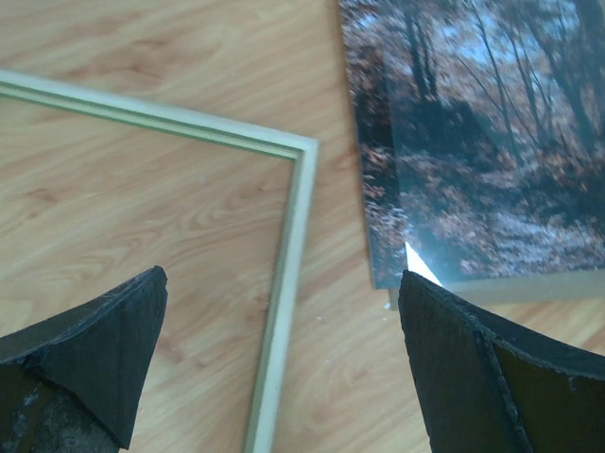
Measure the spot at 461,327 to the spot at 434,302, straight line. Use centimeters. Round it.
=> Roughly 2 centimeters.
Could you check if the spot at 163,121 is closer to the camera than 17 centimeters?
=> Nope.
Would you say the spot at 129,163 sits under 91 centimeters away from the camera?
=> Yep.
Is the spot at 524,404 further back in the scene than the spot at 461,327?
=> Nope.
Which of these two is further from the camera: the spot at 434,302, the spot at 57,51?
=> The spot at 57,51.
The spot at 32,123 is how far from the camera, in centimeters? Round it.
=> Roughly 38 centimeters.
